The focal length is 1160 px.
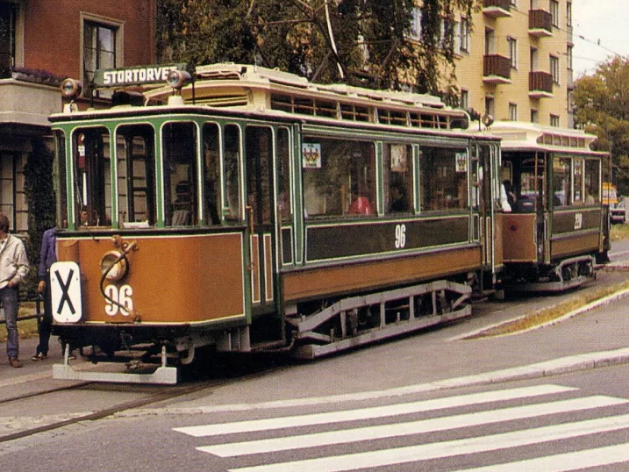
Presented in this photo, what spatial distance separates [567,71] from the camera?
66547 millimetres

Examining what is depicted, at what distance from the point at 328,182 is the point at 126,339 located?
364cm

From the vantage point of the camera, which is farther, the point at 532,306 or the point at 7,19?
the point at 7,19

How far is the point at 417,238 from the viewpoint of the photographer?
54.7 feet

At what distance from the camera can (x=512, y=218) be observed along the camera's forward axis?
2201cm

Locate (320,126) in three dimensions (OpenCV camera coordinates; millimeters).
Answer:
(74, -1322, 14048)

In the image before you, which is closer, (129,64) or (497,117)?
(129,64)

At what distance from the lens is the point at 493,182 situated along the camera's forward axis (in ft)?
64.4

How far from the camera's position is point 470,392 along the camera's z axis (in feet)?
37.0

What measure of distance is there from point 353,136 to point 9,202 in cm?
1251

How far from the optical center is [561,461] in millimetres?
8164

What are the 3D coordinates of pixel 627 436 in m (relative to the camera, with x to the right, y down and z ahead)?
(2.41, 1.54, 9.01)

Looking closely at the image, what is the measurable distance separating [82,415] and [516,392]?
410cm

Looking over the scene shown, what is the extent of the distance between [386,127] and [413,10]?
11671mm

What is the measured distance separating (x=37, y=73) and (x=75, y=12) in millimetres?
3143

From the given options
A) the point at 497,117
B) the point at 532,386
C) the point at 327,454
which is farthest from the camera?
the point at 497,117

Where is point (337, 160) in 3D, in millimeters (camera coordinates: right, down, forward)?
(284, -947, 14493)

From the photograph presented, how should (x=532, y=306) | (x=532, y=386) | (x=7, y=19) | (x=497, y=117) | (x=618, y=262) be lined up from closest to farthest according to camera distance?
1. (x=532, y=386)
2. (x=532, y=306)
3. (x=7, y=19)
4. (x=618, y=262)
5. (x=497, y=117)

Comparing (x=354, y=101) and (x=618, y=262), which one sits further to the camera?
(x=618, y=262)

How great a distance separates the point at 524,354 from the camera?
1335 cm

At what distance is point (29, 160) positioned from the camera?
25432 mm

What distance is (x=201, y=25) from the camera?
25.6m

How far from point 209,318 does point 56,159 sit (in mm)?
2469
